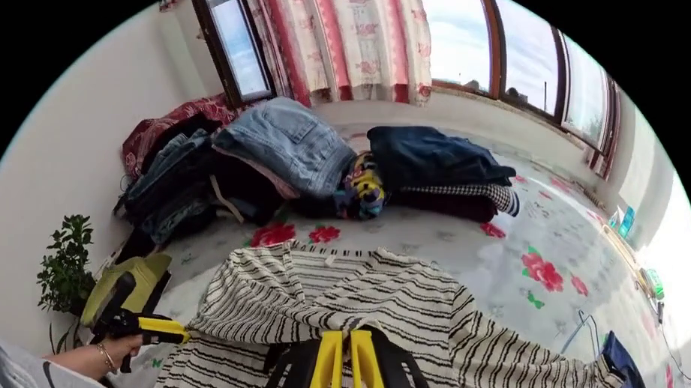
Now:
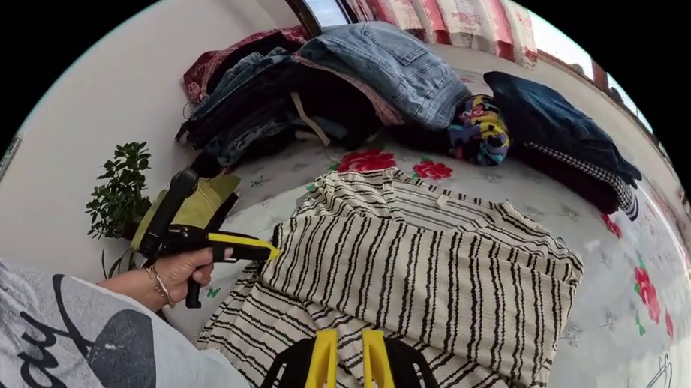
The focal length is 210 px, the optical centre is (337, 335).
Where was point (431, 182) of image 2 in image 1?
[322, 245]
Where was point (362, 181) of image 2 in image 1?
[268, 255]
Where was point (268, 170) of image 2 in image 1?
[195, 248]
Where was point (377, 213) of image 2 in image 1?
[280, 280]
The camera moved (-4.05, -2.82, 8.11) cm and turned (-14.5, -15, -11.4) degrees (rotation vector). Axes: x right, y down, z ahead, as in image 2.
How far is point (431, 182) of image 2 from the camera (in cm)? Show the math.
In image 1: (322, 245)
Lens distortion: too large to triangulate
Estimated depth ≈ 30.0 cm
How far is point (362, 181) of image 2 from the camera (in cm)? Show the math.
In image 1: (268, 255)
Lens distortion: too large to triangulate
Estimated depth ≈ 34.0 cm
